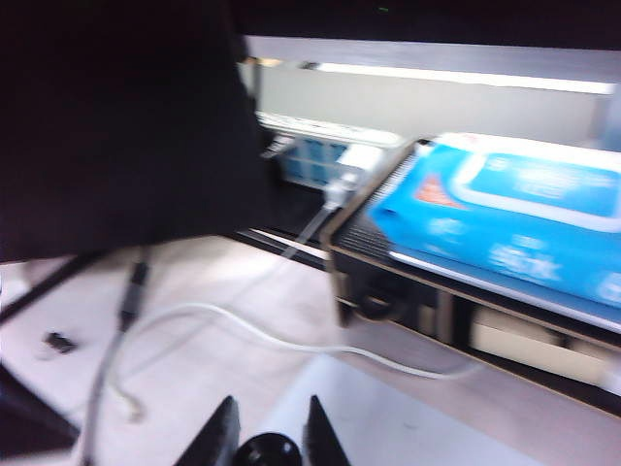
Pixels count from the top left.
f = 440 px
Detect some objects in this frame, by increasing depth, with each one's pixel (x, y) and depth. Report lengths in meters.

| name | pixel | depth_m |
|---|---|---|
| black monitor | [544, 23] | 0.253 |
| blue wet wipes pack | [547, 215] | 0.289 |
| white charging cable | [135, 410] | 0.395 |
| black monitor | [134, 121] | 0.422 |
| small black plastic part | [57, 341] | 0.460 |
| white power adapter | [356, 164] | 0.529 |
| white power strip | [343, 133] | 0.580 |

